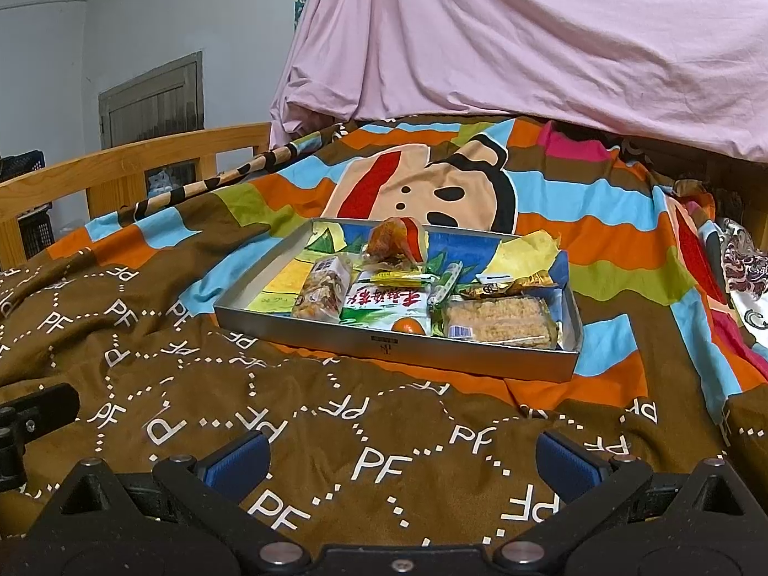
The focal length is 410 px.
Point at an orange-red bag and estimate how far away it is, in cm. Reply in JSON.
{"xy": [395, 242], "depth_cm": 44.3}
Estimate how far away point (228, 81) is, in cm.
123.0
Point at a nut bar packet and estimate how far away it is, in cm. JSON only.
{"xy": [321, 290], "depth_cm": 39.8}
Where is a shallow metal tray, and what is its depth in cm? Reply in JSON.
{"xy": [398, 343], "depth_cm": 35.2}
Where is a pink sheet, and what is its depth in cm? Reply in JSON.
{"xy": [563, 37], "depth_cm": 59.7}
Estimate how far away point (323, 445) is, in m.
0.259
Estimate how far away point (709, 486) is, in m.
0.065
